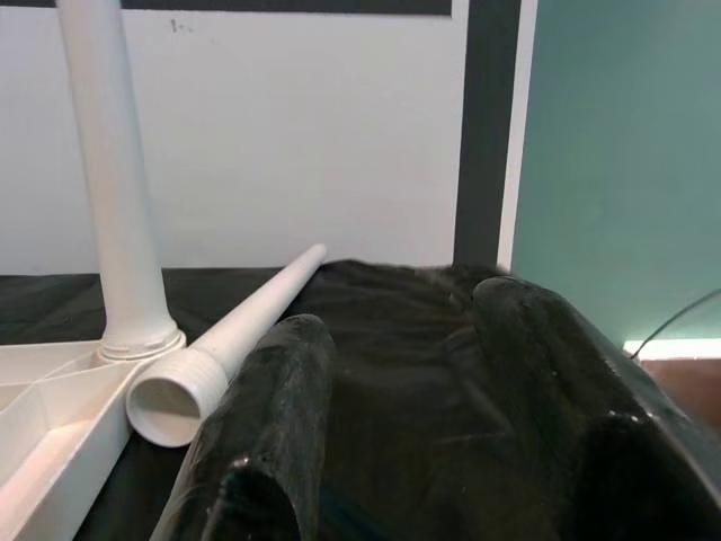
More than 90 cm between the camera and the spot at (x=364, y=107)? No
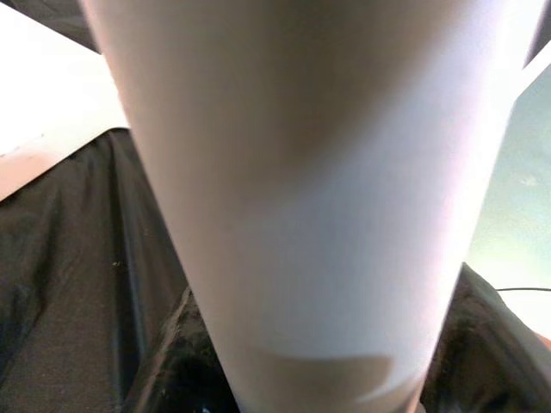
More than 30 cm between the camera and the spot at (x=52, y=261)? No
